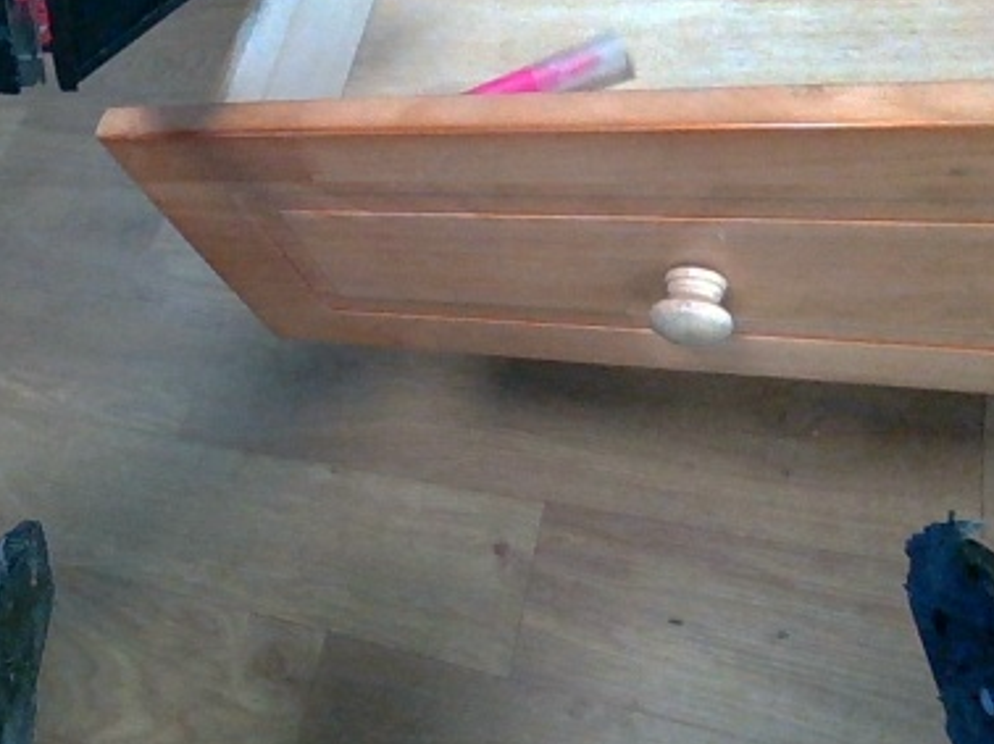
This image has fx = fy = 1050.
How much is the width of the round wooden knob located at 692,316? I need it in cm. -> Best guess: 2.0 cm.
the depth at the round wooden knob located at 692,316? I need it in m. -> 0.310 m from the camera.
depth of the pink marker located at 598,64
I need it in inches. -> The depth is 16.4 in.
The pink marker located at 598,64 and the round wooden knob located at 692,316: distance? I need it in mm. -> I'd say 147 mm.
